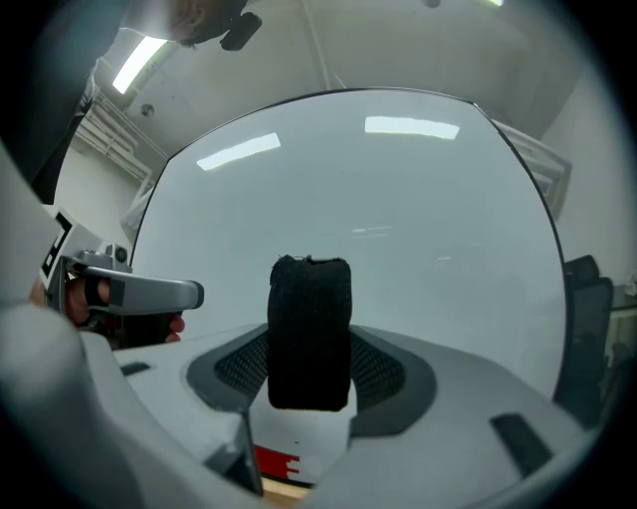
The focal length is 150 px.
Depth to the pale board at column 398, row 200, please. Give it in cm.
21.1 centimeters

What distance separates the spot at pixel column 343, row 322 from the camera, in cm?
9.0 centimeters

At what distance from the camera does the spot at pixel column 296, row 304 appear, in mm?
94 millimeters

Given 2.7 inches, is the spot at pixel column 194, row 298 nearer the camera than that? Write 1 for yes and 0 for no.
0

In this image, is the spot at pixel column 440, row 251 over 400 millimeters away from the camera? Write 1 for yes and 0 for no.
0

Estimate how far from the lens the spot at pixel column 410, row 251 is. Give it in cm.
18.7 centimeters

